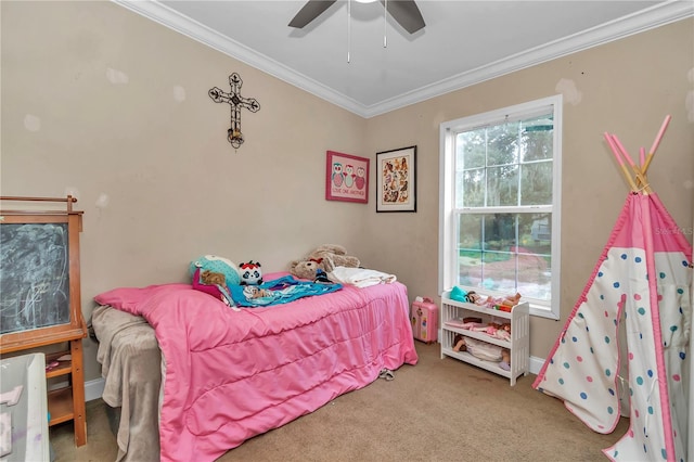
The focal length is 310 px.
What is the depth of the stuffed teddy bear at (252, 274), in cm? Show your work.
Opposite edges: (238, 272), (262, 272)
Real span ≈ 18.6 cm
Span in the image = 262 - 238 = 24 px
Distance = focal length × real span / span in the image = 310 × 18.6 / 24 = 240.2 cm
